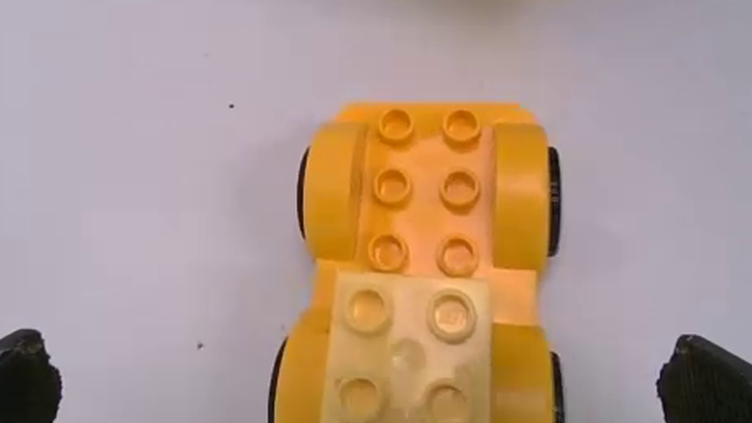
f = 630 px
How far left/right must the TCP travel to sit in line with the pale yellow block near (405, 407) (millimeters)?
9 mm right
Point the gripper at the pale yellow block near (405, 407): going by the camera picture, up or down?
down
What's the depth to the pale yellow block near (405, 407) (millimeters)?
115 mm
